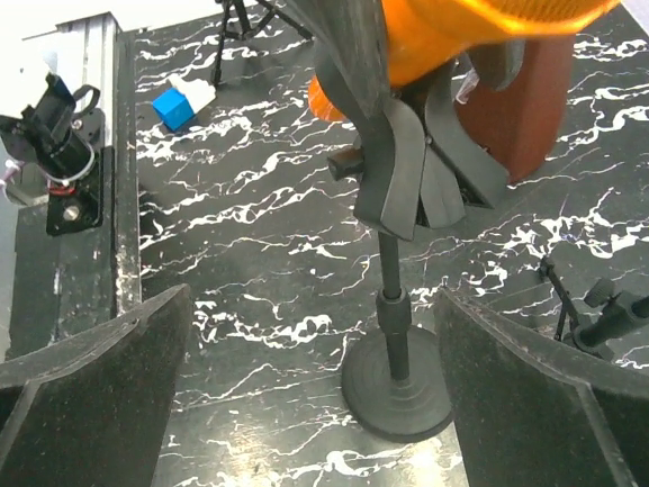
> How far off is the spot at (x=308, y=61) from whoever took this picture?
Depth: 62.9 centimetres.
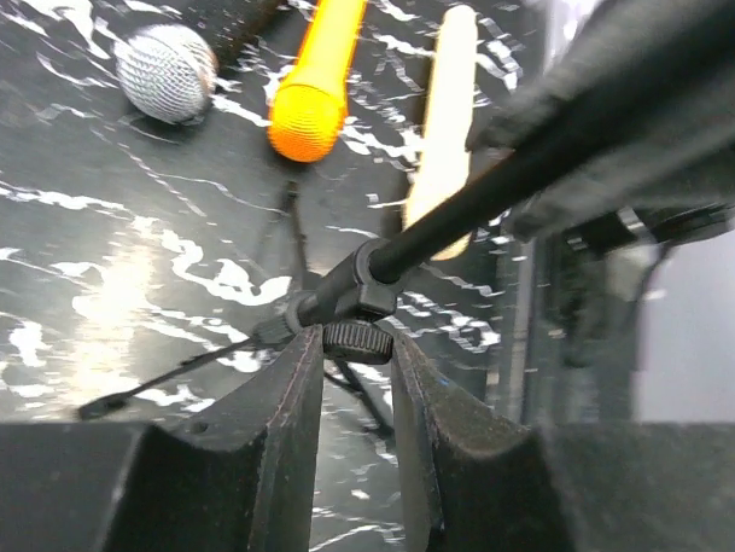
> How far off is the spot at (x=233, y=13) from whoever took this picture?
Depth: 29.9 centimetres.
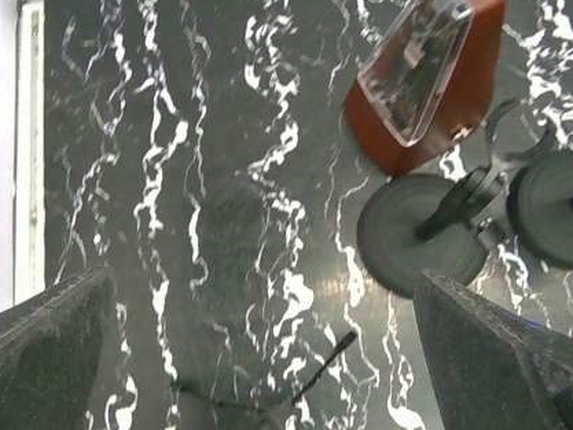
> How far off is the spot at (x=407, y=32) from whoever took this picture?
Depth: 37.3 centimetres.
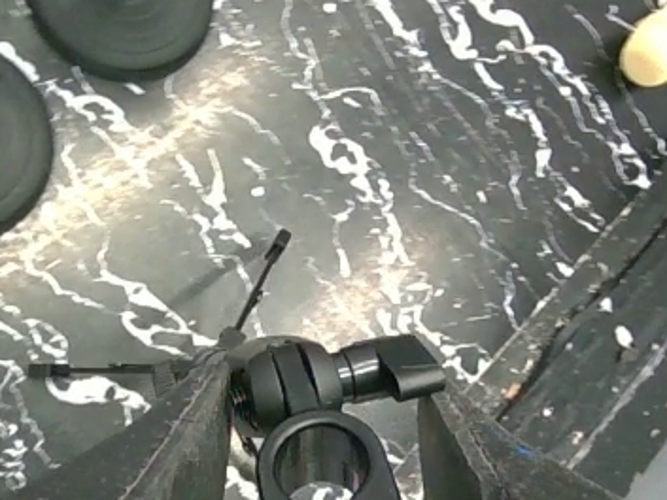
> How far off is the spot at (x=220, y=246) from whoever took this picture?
Depth: 45.9 centimetres.
